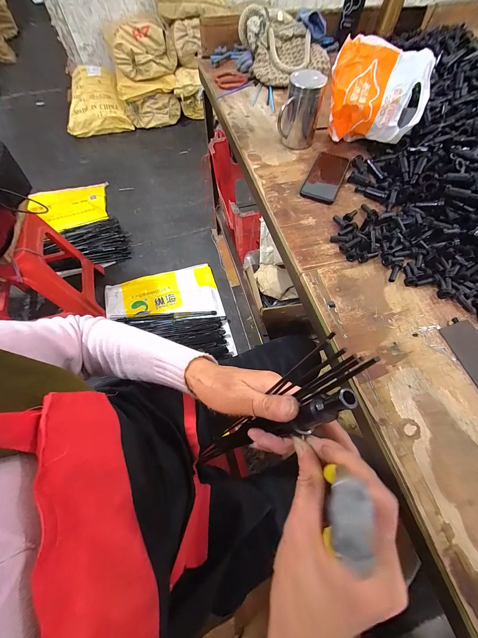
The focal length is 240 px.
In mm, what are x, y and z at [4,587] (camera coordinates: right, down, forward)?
(-135, 155, 138)

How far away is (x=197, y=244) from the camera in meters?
1.391

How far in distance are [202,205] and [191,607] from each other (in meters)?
1.583

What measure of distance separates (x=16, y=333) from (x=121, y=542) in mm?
227

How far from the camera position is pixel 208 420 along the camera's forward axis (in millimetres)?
476

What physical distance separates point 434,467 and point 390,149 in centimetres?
63.1

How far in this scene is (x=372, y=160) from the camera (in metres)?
0.548

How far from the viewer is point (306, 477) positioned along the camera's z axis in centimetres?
17.7

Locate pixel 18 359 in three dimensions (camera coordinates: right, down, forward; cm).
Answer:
(-17.8, 3.3, 19.3)

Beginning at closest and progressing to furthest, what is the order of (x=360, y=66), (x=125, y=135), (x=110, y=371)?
(x=110, y=371) < (x=360, y=66) < (x=125, y=135)

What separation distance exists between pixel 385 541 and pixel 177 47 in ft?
7.545

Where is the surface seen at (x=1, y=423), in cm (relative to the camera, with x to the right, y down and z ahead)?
(-15.3, 6.7, 15.4)

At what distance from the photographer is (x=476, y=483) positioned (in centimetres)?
29.3

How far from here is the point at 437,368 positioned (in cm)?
35.5

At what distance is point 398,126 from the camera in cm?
50.1

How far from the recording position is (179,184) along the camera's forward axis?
1.557 metres

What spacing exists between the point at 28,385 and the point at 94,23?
8.971ft

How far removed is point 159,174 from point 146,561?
189.5 cm

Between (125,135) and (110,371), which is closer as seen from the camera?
(110,371)

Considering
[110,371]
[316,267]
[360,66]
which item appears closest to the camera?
[110,371]

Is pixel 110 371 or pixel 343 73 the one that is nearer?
pixel 110 371

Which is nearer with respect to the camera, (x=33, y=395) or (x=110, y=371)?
(x=33, y=395)

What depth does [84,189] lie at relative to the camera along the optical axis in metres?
1.514
